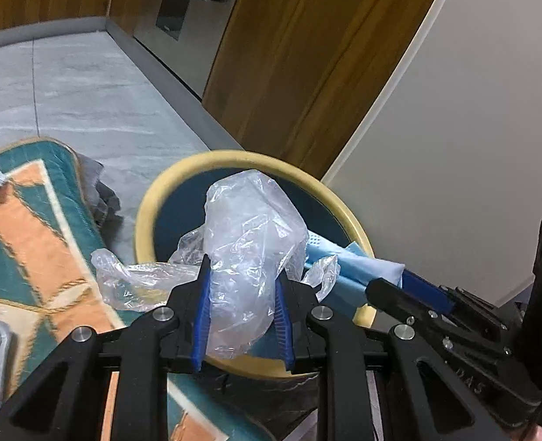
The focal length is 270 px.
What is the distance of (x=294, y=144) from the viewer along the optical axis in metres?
0.520

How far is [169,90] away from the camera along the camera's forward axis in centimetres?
76.6

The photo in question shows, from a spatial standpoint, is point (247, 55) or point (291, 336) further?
point (247, 55)

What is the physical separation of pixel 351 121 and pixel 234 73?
30.7 cm

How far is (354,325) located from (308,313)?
15 mm

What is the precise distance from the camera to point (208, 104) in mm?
653

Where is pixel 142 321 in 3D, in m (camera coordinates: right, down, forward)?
(-0.038, 0.032, 0.072)

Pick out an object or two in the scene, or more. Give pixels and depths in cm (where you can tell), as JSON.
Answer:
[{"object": "crumpled clear plastic bag", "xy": [252, 235]}, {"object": "patterned rug", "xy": [38, 218], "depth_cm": 18.5}]

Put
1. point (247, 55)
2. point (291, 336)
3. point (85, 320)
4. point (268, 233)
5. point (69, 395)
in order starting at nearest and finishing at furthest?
point (69, 395), point (291, 336), point (268, 233), point (85, 320), point (247, 55)

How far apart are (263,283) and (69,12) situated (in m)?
1.623

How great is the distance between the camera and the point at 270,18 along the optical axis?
43.2cm

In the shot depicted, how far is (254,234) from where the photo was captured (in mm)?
110

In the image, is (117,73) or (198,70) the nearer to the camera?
(198,70)

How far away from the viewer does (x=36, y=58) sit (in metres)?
0.660

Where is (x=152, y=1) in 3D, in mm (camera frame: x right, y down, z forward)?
(-405, -785, 659)

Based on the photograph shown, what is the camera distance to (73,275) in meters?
0.178

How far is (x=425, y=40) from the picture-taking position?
210 millimetres

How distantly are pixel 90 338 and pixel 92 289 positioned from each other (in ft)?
0.503
